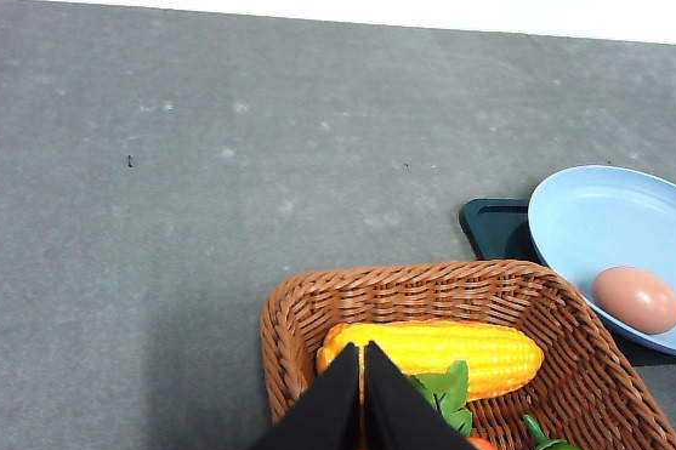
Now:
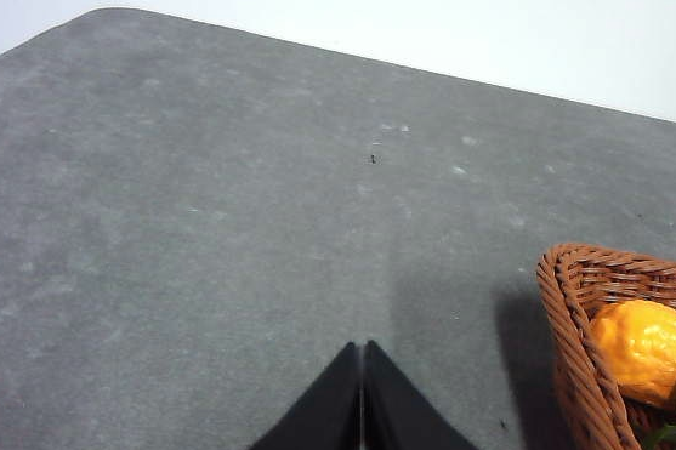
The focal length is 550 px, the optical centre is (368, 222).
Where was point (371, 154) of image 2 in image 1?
[128, 155]
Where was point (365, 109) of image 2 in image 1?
[120, 89]
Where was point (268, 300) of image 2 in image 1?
[10, 393]
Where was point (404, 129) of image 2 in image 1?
[167, 107]
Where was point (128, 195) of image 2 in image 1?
out of view
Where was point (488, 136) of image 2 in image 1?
[262, 96]
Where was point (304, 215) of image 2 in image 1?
[47, 265]
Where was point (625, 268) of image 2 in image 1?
[351, 287]
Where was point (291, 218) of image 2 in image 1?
[32, 275]
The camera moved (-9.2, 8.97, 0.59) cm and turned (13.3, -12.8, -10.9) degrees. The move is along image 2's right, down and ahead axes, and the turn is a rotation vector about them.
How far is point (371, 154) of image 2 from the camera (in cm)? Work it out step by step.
Same point in image 1: (128, 155)
Lens distortion: small
With the camera's turn undone = (128, 155) rotated by (-13.3, 12.8, 10.9) degrees = (268, 253)
Shift in x = 268 - 371 = -103 px
Pixels from centre = 268 - 368 = -100 px
Depth = (focal length · move right - pixels from centre · move ahead) / shift = (550 · (-9.2) - (-100) · 0.59) / (-103) = (-5060 - (-59)) / (-103) = -5001 / (-103) = 48.6 cm
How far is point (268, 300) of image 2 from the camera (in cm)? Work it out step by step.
Same point in image 1: (10, 393)
Lens distortion: small
With the camera's turn undone = (10, 393) rotated by (-13.3, 12.8, 10.9) degrees = (108, 455)
Shift in x = 108 - 268 = -160 px
Pixels from centre = 108 - 368 = -260 px
Depth = (focal length · move right - pixels from centre · move ahead) / shift = (550 · (-9.2) - (-260) · 0.59) / (-160) = (-5060 - (-153.4)) / (-160) = -4906.6 / (-160) = 30.7 cm
